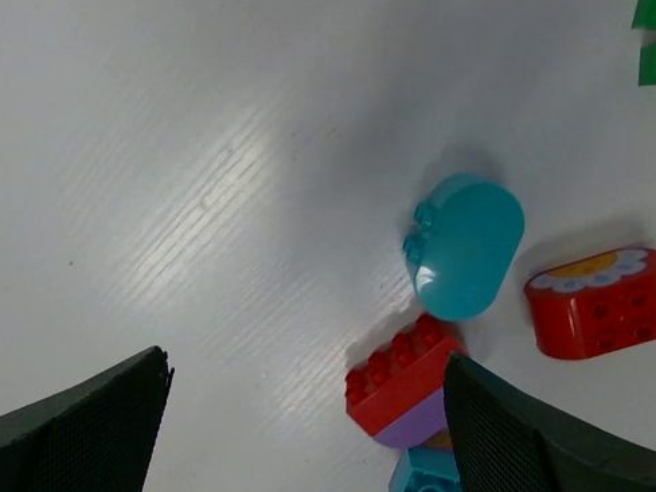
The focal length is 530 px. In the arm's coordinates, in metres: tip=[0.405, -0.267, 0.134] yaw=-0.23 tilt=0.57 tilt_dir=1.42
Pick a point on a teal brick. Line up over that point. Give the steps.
Teal brick: at (424, 487)
Spot straight below the gripper: (326, 257)
Gap right in the image: about 0.051 m
Gap up in the image: about -0.107 m
Image right, in the arm's axes = (cos(yaw), sin(yaw)) = (cos(-0.23), sin(-0.23)) = (0.974, -0.228)
Image up, in the arm's axes = (-sin(yaw), cos(yaw)) = (0.228, 0.974)
Move = gap right * image right + gap up * image up = 0.051 * (0.974, -0.228) + (-0.107) * (0.228, 0.974) = (0.025, -0.116) m
Target = tip + move = (0.405, -0.267) + (0.025, -0.116) = (0.430, -0.383) m
Distance to move = sqrt(0.025^2 + (-0.116)^2) = 0.119 m
Already lined up (within 0.02 m)? 0.119 >= 0.02, so no
